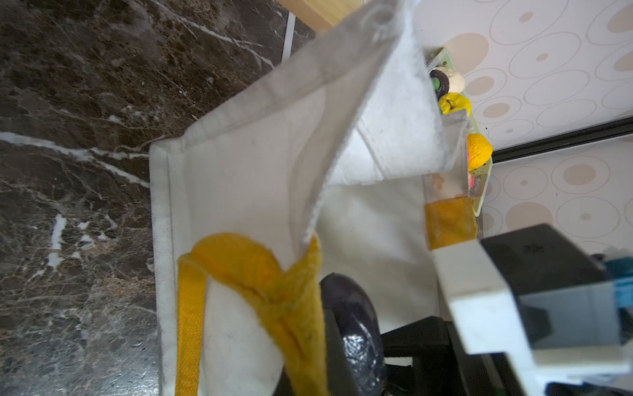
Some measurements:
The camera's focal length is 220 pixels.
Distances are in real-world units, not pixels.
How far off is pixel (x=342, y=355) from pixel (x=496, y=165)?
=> about 97.0 cm
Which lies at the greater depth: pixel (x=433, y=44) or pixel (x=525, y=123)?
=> pixel (x=525, y=123)
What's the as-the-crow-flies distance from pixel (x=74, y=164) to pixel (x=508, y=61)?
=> about 75.1 cm
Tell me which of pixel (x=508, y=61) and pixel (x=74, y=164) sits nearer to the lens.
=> pixel (x=74, y=164)
